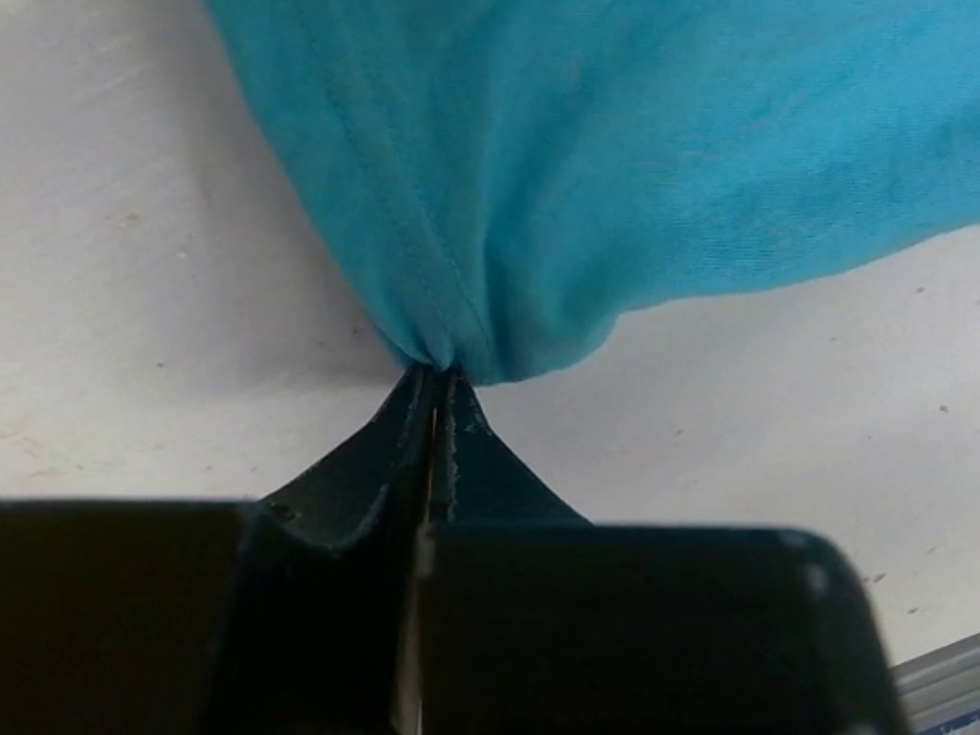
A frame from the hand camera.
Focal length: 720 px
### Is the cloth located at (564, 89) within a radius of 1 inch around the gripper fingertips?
No

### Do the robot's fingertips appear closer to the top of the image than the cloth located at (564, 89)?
No

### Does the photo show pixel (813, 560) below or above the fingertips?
Below

